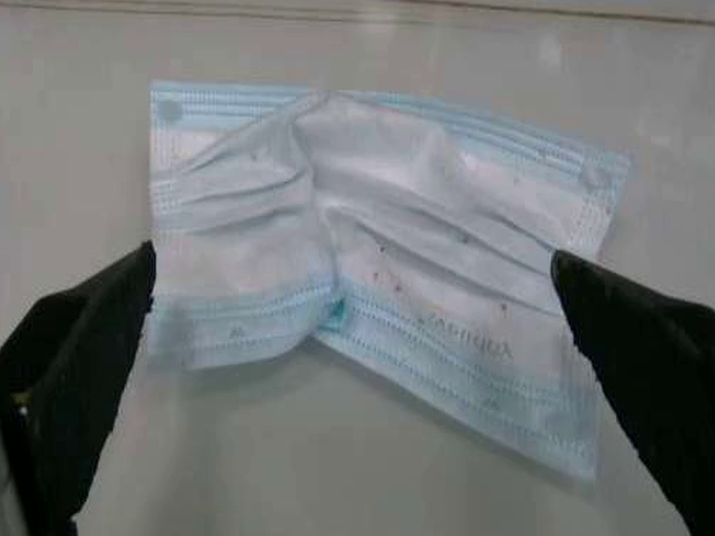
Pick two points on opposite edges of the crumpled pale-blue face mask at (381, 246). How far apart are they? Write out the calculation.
Physical size ≈ 8.1 cm
Endpoints: (352, 359), (420, 101)
Apparent size = √((420 - 352)² + (359 - 101)²) = 267 px
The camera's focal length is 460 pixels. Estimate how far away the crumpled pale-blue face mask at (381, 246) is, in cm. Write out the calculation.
Distance = focal length × physical size / apparent size = 460 × 8.1 / 267 = 14.0 cm
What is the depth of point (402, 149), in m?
0.160
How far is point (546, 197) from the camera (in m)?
0.155
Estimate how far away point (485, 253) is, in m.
0.143
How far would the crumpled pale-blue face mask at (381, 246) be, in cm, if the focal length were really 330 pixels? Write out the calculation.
Distance = focal length × physical size / apparent size = 330 × 8.1 / 267 = 10.0 cm
